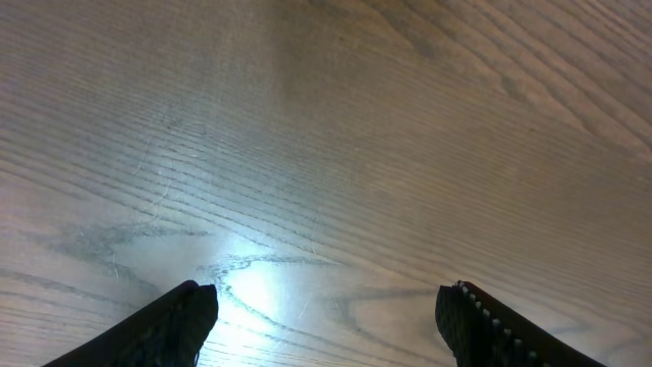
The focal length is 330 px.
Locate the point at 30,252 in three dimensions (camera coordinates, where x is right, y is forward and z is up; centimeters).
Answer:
(-21.5, 23.6, -4.9)

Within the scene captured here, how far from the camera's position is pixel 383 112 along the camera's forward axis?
254mm

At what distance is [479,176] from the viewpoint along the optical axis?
0.285 m

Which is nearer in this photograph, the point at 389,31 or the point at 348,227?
the point at 389,31

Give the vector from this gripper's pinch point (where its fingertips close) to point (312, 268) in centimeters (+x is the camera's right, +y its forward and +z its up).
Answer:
(-1.3, 18.6, -3.8)

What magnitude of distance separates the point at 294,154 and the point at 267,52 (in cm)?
7.4

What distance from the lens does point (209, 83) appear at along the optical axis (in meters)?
0.226

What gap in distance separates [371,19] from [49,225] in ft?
0.892

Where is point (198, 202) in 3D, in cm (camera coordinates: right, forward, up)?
(-9.8, 24.8, -1.4)

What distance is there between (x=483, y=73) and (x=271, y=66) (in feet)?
0.540

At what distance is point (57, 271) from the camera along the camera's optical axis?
24.3 centimetres

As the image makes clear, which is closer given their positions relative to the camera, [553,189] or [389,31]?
[389,31]

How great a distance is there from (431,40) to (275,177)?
0.510ft

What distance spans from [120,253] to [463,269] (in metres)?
0.292

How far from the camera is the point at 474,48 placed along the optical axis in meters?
0.252

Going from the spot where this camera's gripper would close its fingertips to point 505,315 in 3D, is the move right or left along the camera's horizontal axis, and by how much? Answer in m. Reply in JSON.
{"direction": "right", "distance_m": 0.040}

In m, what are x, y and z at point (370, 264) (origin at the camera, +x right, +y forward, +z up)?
(0.037, 0.290, -0.070)

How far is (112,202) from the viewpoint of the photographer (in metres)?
0.237

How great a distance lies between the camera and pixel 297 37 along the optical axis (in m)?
0.228

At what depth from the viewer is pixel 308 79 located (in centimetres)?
23.7

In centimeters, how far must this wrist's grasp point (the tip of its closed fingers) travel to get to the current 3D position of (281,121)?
17.0

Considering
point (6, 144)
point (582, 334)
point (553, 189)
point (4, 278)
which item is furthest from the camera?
point (582, 334)

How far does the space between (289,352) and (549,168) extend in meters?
0.288

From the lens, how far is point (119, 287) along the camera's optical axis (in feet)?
0.838

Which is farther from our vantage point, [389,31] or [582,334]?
[582,334]

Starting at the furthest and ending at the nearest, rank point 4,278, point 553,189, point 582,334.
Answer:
point 582,334, point 553,189, point 4,278

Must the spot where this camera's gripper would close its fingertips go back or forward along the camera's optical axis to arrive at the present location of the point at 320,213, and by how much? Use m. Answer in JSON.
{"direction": "forward", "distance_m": 0.173}
